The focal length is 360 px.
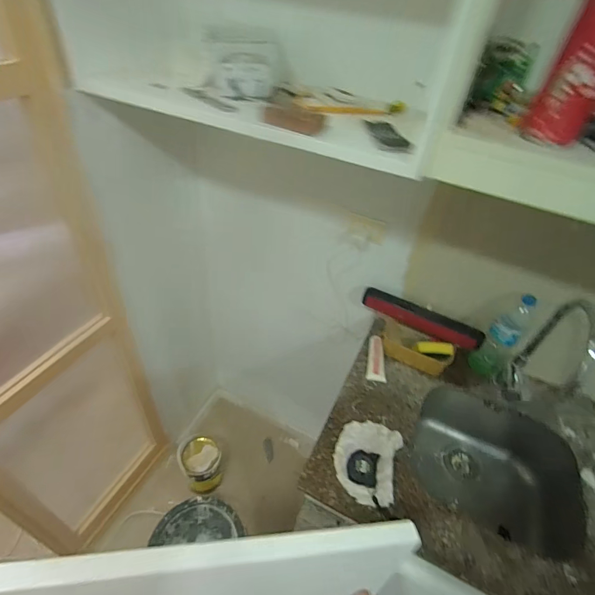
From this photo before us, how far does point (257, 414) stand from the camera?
1859 millimetres

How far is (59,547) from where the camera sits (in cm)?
128.3

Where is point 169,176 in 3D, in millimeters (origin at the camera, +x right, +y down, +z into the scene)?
(-467, -441, 1309)

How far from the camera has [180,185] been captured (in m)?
1.351

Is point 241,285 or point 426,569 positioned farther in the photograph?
point 241,285

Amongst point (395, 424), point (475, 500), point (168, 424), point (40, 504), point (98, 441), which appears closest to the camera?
point (395, 424)

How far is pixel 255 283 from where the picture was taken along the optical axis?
1.683 m

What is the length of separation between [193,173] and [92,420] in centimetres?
104.8

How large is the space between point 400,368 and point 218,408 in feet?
3.801

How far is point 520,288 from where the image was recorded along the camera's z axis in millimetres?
935

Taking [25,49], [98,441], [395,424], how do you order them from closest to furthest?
[25,49], [395,424], [98,441]

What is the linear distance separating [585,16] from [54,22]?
0.845 m

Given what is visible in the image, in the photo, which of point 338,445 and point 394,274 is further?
point 394,274

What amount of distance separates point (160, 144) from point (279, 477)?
153.2 centimetres

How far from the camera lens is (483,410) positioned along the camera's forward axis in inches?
51.40

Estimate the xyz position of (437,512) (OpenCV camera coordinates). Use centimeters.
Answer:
(30.0, 45.9, 76.6)

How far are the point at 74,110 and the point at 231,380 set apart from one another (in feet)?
4.590

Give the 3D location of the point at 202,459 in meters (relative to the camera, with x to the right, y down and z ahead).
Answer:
(-0.399, 0.683, 1.513)

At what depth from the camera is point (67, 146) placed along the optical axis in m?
0.795

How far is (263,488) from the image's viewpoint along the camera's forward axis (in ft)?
5.667

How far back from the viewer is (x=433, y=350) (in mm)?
1023

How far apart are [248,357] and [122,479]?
2.499 ft

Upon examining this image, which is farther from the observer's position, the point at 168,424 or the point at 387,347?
the point at 168,424
